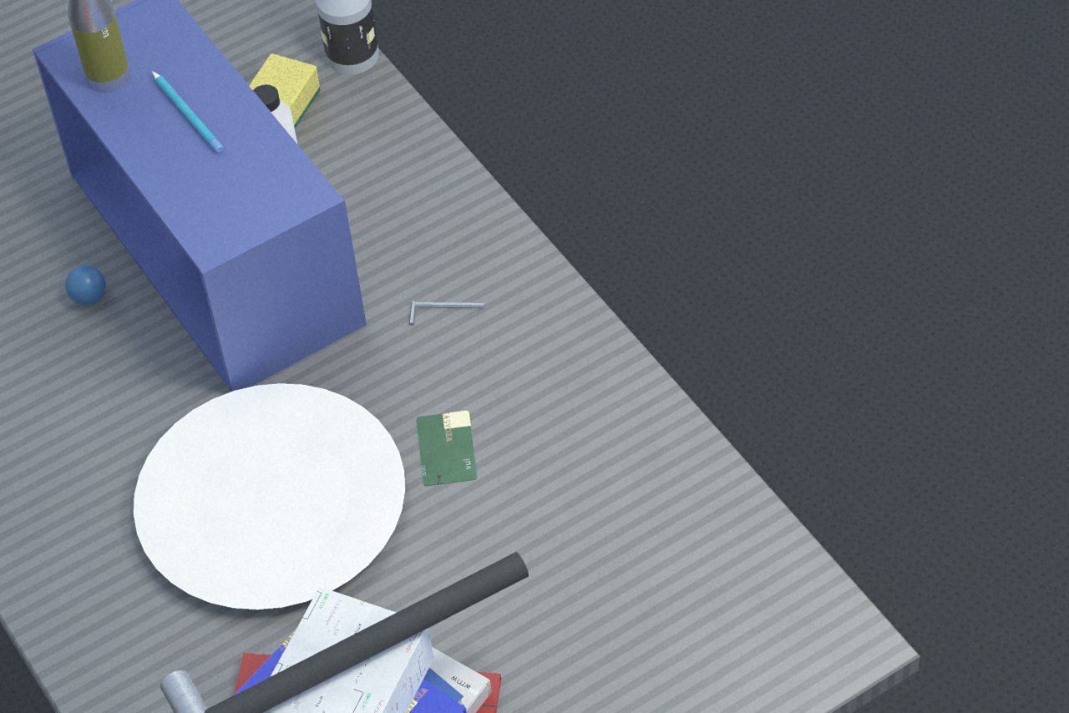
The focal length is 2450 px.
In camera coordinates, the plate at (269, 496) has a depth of 243 cm.
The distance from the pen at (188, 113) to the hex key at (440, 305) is 33 cm.
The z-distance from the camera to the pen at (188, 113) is 248 cm.
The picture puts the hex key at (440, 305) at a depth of 257 cm.
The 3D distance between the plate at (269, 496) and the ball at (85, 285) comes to 33 cm.
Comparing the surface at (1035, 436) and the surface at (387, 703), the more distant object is the surface at (1035, 436).
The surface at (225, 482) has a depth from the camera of 244 cm.
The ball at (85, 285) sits 257 cm from the camera.
